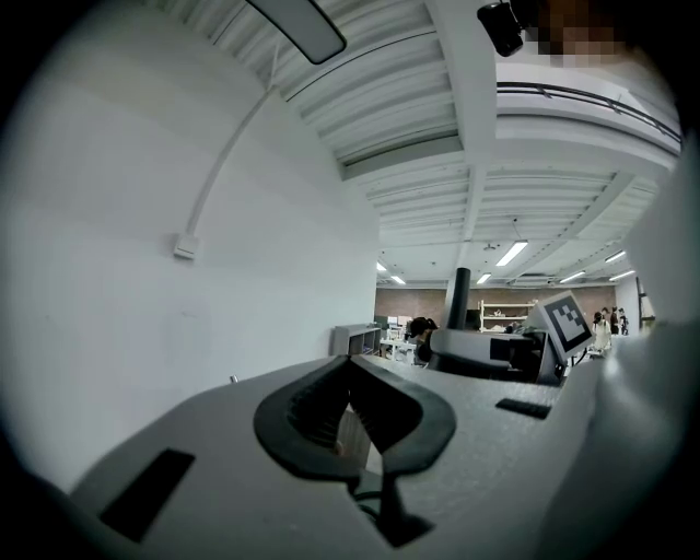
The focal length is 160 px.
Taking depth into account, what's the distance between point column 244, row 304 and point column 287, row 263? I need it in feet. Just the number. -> 1.2
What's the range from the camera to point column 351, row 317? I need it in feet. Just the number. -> 5.4
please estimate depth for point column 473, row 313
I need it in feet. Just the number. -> 16.5
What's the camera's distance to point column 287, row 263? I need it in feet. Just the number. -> 3.2
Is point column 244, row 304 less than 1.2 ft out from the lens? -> No.
